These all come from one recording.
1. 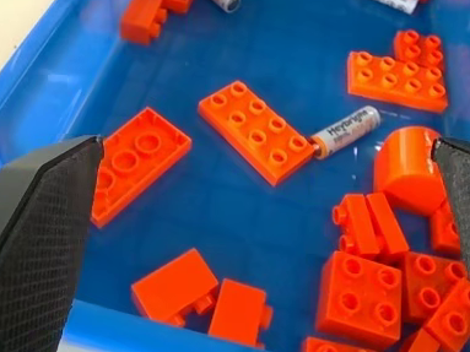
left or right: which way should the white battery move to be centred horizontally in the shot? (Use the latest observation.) left
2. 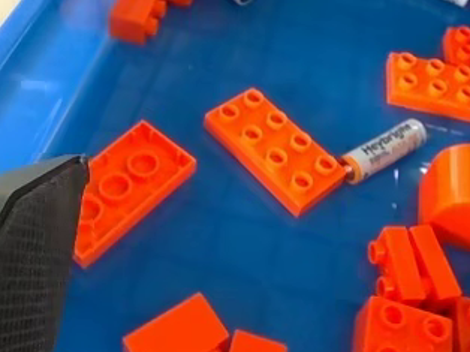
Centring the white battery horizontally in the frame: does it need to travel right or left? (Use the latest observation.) left
